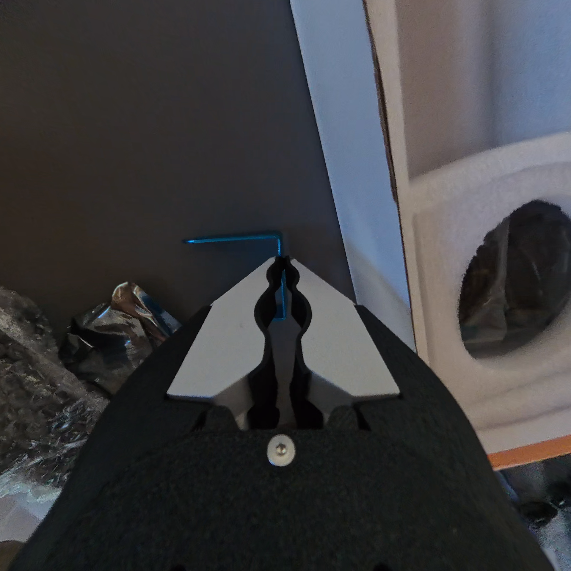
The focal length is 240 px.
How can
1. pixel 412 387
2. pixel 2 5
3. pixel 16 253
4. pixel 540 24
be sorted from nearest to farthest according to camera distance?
pixel 412 387 → pixel 540 24 → pixel 2 5 → pixel 16 253

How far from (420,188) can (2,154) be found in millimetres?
233

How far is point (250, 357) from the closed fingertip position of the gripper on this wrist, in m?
0.087

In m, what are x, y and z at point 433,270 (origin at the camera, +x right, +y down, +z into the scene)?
(0.058, -0.006, 0.093)

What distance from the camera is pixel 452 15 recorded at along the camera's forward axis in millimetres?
129

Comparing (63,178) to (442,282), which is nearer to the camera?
(442,282)

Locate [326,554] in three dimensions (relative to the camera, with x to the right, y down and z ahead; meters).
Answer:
(0.006, 0.042, 0.038)

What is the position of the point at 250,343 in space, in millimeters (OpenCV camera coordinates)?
(-12, 19, 79)

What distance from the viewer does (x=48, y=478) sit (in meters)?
0.155

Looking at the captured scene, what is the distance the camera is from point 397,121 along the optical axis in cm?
7.8

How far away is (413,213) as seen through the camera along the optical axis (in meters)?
0.081

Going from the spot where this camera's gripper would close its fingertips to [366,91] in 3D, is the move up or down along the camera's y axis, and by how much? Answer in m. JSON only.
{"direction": "up", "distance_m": 0.045}

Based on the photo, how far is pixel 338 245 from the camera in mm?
175

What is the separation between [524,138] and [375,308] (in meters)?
0.102

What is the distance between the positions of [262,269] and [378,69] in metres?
0.084

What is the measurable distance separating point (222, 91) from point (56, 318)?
0.653ft

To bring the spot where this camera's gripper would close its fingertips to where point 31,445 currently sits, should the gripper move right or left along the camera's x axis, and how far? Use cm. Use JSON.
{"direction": "left", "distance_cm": 15.5}

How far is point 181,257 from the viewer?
0.565 ft

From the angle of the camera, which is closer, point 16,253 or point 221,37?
point 221,37

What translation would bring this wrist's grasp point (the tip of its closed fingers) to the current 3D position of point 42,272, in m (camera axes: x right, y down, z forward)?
(-0.172, 0.006, 0.018)

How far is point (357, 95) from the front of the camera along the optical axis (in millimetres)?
82

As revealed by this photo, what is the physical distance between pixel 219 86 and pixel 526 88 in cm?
15.5

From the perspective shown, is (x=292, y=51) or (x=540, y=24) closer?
(x=540, y=24)

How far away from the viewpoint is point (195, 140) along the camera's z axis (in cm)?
15.0

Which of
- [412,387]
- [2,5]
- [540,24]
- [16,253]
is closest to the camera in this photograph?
[412,387]

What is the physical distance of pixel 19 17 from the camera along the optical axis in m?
0.128

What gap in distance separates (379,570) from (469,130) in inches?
7.89
